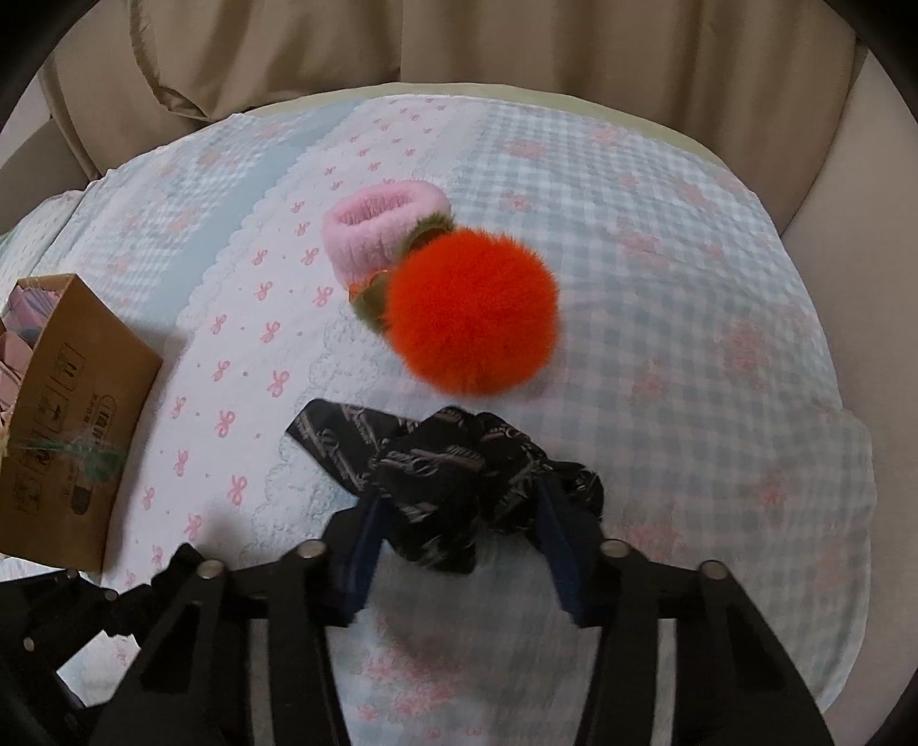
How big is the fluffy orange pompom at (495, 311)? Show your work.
Real span: about 6.9 cm
Opposite edges: (385, 311), (557, 311)
Span in pixels = 557 - 385 = 172 px
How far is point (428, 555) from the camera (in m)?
0.115
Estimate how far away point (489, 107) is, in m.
0.316
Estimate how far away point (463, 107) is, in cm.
31.6
